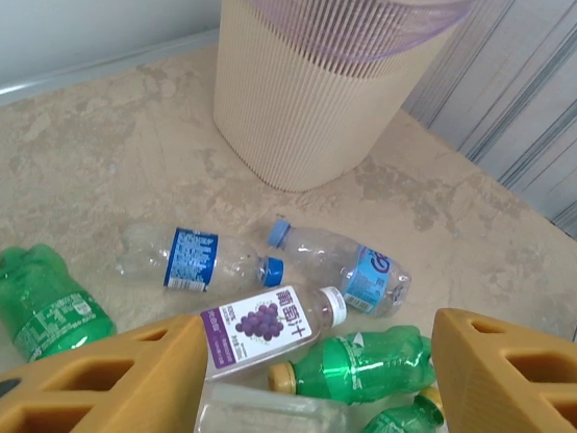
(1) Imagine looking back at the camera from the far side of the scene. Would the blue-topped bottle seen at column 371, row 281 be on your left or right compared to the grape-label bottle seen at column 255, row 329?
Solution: left
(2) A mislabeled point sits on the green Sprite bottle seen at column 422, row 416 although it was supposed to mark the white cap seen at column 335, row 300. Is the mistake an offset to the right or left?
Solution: right
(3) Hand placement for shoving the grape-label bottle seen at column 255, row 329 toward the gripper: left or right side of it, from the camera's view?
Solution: left
